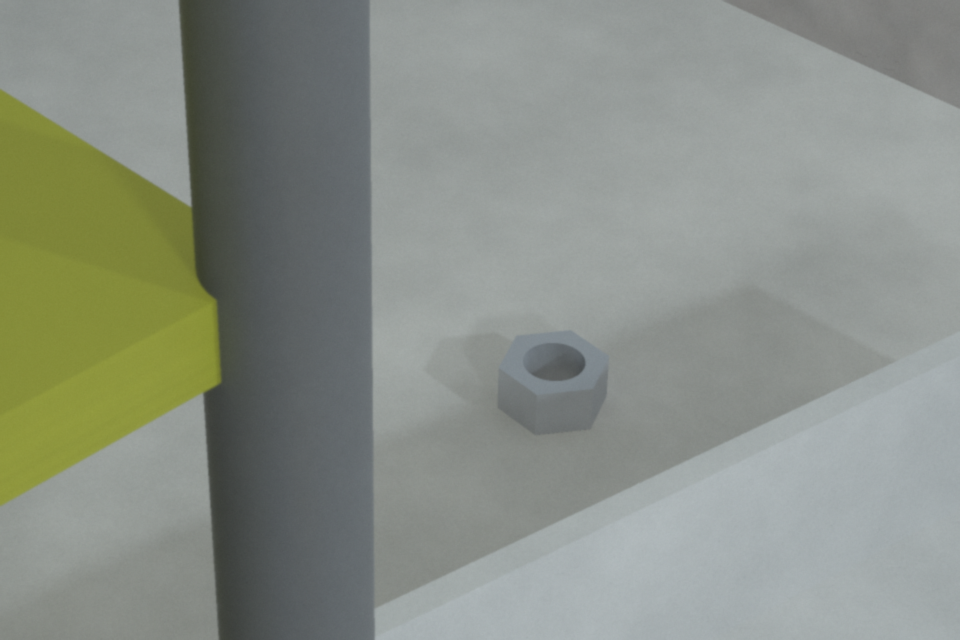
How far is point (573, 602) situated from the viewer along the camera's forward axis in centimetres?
50.3

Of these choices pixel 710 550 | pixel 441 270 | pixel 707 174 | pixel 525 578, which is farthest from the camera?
pixel 707 174

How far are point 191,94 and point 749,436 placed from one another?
0.273m

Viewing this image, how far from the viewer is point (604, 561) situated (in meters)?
0.503

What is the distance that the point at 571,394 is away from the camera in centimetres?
60.3

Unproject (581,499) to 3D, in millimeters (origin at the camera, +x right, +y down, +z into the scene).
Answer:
(25, 45, 589)

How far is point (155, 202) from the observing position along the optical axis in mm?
302

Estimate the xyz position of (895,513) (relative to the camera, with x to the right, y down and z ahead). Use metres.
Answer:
(0.100, 0.047, 0.566)

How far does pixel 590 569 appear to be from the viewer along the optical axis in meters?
0.501

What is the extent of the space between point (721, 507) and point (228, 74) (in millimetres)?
277

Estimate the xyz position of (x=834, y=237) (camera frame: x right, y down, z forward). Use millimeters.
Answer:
(103, -24, 685)

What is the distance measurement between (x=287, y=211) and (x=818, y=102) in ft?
1.619

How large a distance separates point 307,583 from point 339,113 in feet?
0.233

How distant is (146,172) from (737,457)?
25.7 centimetres

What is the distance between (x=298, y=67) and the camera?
0.263m

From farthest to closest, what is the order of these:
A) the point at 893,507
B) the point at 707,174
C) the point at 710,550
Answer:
the point at 707,174
the point at 893,507
the point at 710,550

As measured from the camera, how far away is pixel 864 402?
0.533 m

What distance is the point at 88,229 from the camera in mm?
297

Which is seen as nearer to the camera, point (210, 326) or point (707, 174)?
point (210, 326)

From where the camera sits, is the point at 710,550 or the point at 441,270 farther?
the point at 441,270

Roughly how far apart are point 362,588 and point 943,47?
0.759 meters

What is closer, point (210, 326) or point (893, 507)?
point (210, 326)

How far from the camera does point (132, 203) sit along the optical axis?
0.302m
